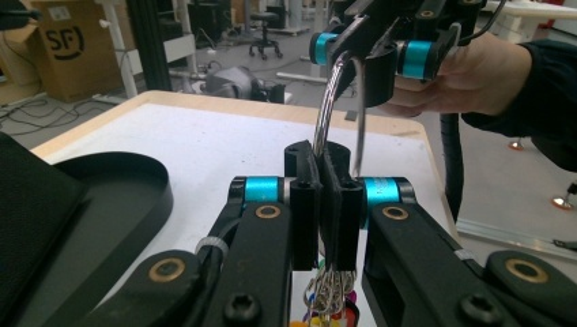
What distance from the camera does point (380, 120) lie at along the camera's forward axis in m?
0.52

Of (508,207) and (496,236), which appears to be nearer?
(496,236)

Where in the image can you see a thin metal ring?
(327, 102)

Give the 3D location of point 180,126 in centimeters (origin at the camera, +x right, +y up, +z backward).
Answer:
(-17.7, 6.1, -48.3)

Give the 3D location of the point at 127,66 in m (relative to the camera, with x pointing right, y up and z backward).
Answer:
(-1.069, 0.644, -1.944)

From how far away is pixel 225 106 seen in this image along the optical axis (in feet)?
1.90

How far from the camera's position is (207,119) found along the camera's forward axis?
505 millimetres

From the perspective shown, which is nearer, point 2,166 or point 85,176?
point 2,166

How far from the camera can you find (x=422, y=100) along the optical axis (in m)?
0.22

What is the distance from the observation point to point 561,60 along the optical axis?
0.760ft

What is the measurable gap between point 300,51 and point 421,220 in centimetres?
384.3

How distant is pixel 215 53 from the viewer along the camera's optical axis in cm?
338.2

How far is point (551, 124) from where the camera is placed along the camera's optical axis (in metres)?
0.24

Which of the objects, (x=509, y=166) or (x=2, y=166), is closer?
(x=2, y=166)

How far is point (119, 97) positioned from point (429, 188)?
7.814 feet

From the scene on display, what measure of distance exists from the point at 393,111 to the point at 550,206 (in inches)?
61.05

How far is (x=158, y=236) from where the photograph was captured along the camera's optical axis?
281 millimetres

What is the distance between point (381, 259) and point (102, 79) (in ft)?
8.96
